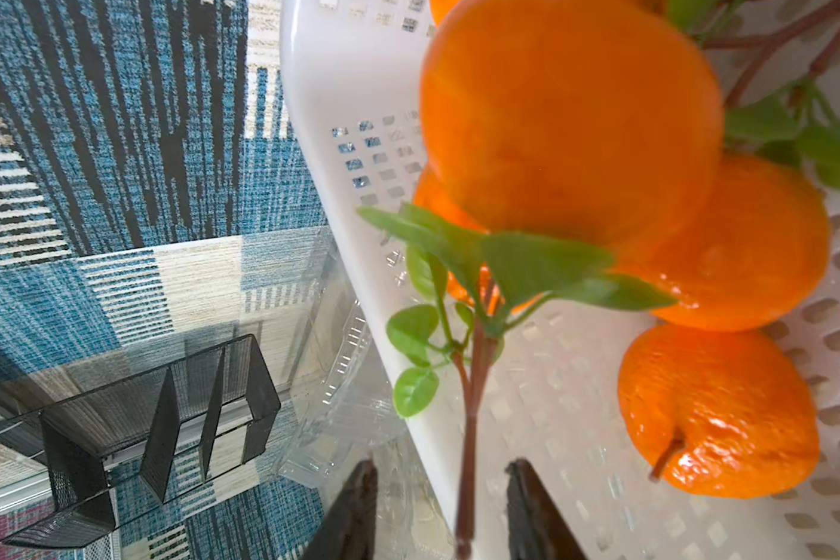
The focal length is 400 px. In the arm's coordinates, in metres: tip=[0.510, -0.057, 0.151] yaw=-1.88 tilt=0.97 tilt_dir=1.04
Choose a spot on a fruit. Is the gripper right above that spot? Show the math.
Fruit: at (713, 392)
Where the gripper would land: (635, 371)
Error right in the picture ≈ 0.023 m
Error up in the picture ≈ 0.004 m
Picture right, in the arm's axes = (cos(yaw), sin(yaw)) = (cos(-1.88), sin(-1.88)) = (-0.304, -0.953)
Picture up, in the arm's axes = (-sin(yaw), cos(yaw)) = (0.953, -0.304)
Move = error right * picture right + error up * picture up = 0.023 * (-0.304, -0.953) + 0.004 * (0.953, -0.304) = (-0.003, -0.023) m
Goal = tip + move = (0.510, -0.057) + (-0.003, -0.023) = (0.507, -0.080) m
Length of the move = sqrt((-0.003)^2 + (-0.023)^2) = 0.023 m
Lined up (within 0.02 m)? 0.023 >= 0.02, so no
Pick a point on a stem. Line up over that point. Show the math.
Stem: at (677, 444)
Where the gripper would land: (635, 371)
Error right in the picture ≈ 0.018 m
Error up in the picture ≈ -0.015 m
Picture right, in the arm's axes = (cos(yaw), sin(yaw)) = (cos(-1.88), sin(-1.88)) = (-0.304, -0.953)
Picture up, in the arm's axes = (-sin(yaw), cos(yaw)) = (0.953, -0.304)
Move = error right * picture right + error up * picture up = 0.018 * (-0.304, -0.953) + (-0.015) * (0.953, -0.304) = (-0.020, -0.013) m
Goal = tip + move = (0.510, -0.057) + (-0.020, -0.013) = (0.490, -0.070) m
Length of the move = sqrt((-0.020)^2 + (-0.013)^2) = 0.024 m
Already lined up (within 0.02 m)? 0.024 >= 0.02, so no
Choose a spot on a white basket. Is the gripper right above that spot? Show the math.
White basket: at (836, 546)
Where the gripper would land: (635, 371)
Error right in the picture ≈ 0.053 m
Error up in the picture ≈ -0.052 m
Picture right, in the arm's axes = (cos(yaw), sin(yaw)) = (cos(-1.88), sin(-1.88)) = (-0.304, -0.953)
Picture up, in the arm's axes = (-sin(yaw), cos(yaw)) = (0.953, -0.304)
Move = error right * picture right + error up * picture up = 0.053 * (-0.304, -0.953) + (-0.052) * (0.953, -0.304) = (-0.066, -0.035) m
Goal = tip + move = (0.510, -0.057) + (-0.066, -0.035) = (0.444, -0.092) m
Length of the move = sqrt((-0.066)^2 + (-0.035)^2) = 0.075 m
Lined up (within 0.02 m)? 0.075 >= 0.02, so no
